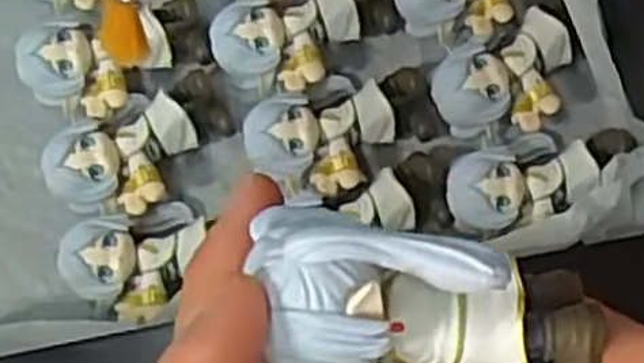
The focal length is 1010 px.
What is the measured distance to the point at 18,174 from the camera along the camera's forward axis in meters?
0.366

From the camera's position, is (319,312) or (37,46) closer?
(319,312)

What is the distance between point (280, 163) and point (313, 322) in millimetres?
179

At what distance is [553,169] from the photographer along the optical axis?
332 millimetres

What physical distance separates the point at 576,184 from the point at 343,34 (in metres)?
0.096

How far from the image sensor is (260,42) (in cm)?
34.3

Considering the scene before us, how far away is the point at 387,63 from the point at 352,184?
0.053 meters

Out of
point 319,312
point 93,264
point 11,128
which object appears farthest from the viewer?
point 11,128

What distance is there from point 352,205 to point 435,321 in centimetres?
16.2

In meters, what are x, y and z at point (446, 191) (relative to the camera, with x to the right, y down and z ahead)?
(0.042, 0.003, 0.337)

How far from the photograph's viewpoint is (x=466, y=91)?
1.088ft

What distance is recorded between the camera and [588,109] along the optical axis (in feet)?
1.170

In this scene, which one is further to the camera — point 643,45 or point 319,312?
point 643,45

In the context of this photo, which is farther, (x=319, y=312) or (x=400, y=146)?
(x=400, y=146)

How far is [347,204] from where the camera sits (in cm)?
34.0

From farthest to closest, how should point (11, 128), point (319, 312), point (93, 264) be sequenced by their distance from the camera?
point (11, 128)
point (93, 264)
point (319, 312)

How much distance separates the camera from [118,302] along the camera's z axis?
33.9 centimetres

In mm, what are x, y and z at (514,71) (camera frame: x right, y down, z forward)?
(66, -38, 340)

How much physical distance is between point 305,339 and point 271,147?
0.580ft

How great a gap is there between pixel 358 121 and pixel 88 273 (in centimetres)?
10.0

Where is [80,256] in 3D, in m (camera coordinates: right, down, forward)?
(-0.077, 0.024, 0.333)

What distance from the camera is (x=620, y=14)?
34.1 cm

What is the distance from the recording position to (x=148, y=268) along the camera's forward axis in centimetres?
33.4
